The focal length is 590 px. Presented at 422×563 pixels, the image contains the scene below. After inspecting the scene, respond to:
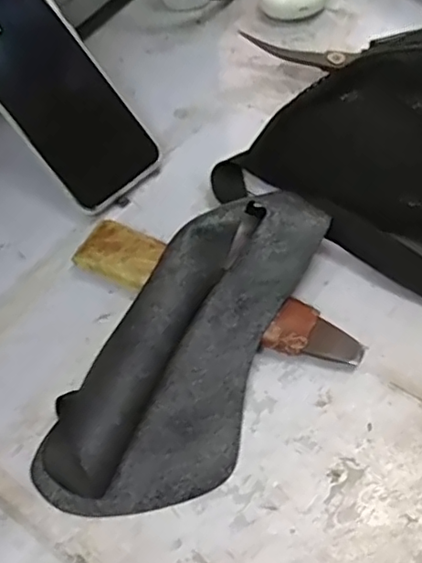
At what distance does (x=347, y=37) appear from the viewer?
0.506 meters

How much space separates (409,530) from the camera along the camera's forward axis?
0.962 feet

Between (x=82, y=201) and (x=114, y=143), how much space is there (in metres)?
0.048

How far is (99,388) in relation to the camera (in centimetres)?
32.4

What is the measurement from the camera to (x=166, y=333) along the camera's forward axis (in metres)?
0.331

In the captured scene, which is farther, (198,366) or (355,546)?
(198,366)

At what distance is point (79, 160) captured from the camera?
41.3cm

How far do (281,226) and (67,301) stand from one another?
146 mm

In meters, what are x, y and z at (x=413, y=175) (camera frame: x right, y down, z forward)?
(0.130, -0.067, 0.387)

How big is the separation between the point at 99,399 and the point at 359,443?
14.6 cm

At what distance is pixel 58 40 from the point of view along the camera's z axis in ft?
1.372

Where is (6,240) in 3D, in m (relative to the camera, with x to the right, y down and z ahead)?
(-0.141, -0.027, 0.414)

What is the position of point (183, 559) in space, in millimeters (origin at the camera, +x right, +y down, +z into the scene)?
(-15, 145, 294)

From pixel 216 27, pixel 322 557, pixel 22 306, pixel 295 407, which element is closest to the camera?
pixel 322 557

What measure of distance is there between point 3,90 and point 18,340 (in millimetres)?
164

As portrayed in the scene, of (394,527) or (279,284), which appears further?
(279,284)

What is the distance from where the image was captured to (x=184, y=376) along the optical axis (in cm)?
33.9

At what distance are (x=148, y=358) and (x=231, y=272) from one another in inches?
2.96

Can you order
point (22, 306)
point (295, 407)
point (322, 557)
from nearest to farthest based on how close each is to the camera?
point (322, 557) → point (295, 407) → point (22, 306)

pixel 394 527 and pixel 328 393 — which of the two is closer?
pixel 394 527

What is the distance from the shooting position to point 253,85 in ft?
1.586

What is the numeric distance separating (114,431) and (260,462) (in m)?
0.082

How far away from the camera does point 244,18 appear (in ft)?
1.723
